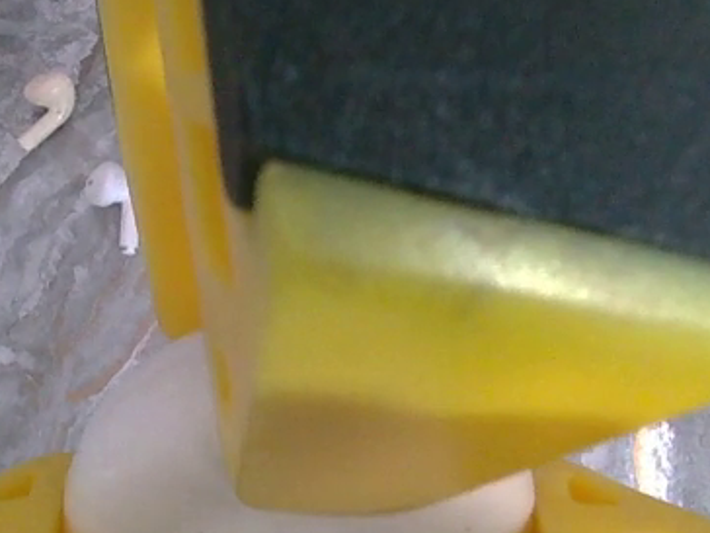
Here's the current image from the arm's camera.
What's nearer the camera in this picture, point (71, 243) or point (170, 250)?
point (170, 250)

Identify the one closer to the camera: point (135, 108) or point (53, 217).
point (135, 108)

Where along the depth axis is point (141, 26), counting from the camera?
8.8 cm

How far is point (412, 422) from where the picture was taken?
4.7 cm

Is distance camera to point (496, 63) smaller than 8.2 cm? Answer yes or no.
yes

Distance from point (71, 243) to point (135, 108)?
17.8 cm

